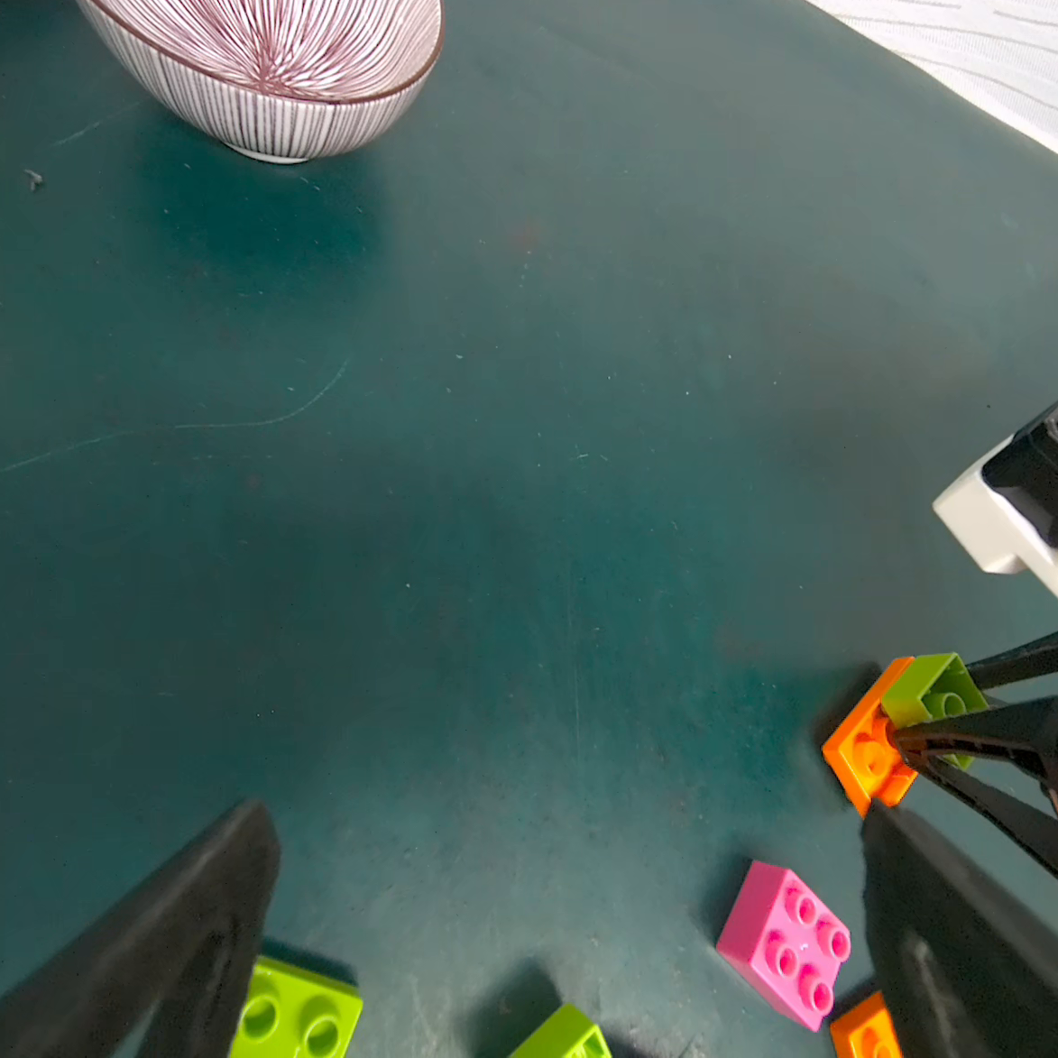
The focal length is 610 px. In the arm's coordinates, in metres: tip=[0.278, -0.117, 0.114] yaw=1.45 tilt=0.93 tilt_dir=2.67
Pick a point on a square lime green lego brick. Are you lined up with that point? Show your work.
Square lime green lego brick: at (303, 1010)
Where the gripper would land, going straight down: (432, 805)
Gap right in the image ~ -0.029 m
Gap up in the image ~ -0.043 m
Image right, in the arm's axes = (cos(yaw), sin(yaw)) = (cos(1.45), sin(1.45)) = (0.121, 0.993)
Image up, in the arm's axes = (-sin(yaw), cos(yaw)) = (-0.993, 0.121)
Move = gap right * image right + gap up * image up = -0.029 * (0.121, 0.993) + (-0.043) * (-0.993, 0.121) = (0.039, -0.034) m
Goal = tip + move = (0.278, -0.117) + (0.039, -0.034) = (0.317, -0.151) m
Distance to move = sqrt(0.039**2 + (-0.034)**2) = 0.052 m
Lined up (within 0.02 m)? 0.052 >= 0.02, so no
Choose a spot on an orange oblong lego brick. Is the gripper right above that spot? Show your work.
Orange oblong lego brick: at (862, 755)
Where the gripper would land, going straight down: (432, 805)
Gap right in the image ~ 0.168 m
Gap up in the image ~ 0.012 m
Image right, in the arm's axes = (cos(yaw), sin(yaw)) = (cos(1.45), sin(1.45)) = (0.121, 0.993)
Image up, in the arm's axes = (-sin(yaw), cos(yaw)) = (-0.993, 0.121)
Move = gap right * image right + gap up * image up = 0.168 * (0.121, 0.993) + 0.012 * (-0.993, 0.121) = (0.008, 0.168) m
Goal = tip + move = (0.278, -0.117) + (0.008, 0.168) = (0.286, 0.051) m
Distance to move = sqrt(0.008**2 + 0.168**2) = 0.168 m
Lined up (within 0.02 m)? 0.168 >= 0.02, so no
